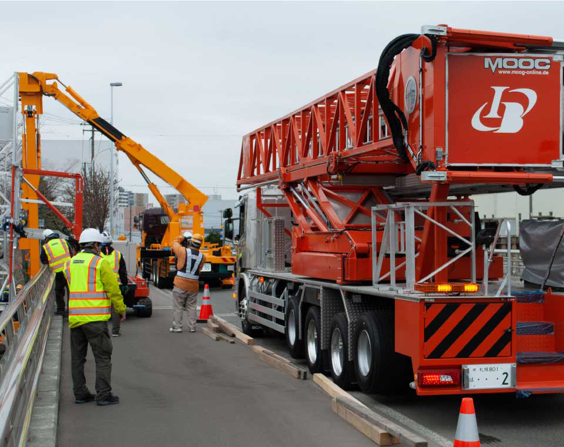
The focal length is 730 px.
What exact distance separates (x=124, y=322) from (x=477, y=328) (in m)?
11.2

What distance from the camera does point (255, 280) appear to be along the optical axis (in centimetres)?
1462

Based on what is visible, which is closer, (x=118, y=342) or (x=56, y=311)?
(x=118, y=342)

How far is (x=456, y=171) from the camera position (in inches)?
306

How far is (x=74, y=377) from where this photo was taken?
839 cm

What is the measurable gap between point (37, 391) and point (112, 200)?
120 ft

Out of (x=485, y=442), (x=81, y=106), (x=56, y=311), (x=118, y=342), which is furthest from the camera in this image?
(x=81, y=106)

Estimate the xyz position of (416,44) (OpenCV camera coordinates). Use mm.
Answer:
(1472, -1956, 7973)

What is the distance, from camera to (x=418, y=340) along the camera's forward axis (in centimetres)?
734

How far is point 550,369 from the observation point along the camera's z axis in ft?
25.4

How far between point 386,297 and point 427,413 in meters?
1.42

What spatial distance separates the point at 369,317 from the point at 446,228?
1.54 meters

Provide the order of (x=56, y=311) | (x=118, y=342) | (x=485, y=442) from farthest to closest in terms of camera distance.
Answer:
(x=56, y=311) > (x=118, y=342) > (x=485, y=442)

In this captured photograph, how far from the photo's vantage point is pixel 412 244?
7809 mm

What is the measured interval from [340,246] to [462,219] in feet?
6.75

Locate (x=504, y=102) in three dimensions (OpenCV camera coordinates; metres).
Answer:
(2.41, -1.31, 7.90)

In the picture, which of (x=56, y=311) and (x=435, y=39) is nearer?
(x=435, y=39)

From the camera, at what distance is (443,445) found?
695 cm

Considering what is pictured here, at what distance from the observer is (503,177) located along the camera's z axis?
780 centimetres

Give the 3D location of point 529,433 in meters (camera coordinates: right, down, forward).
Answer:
(2.53, 2.15, 7.45)

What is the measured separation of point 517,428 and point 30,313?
18.4 feet

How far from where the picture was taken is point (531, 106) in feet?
26.1

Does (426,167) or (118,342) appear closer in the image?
(426,167)
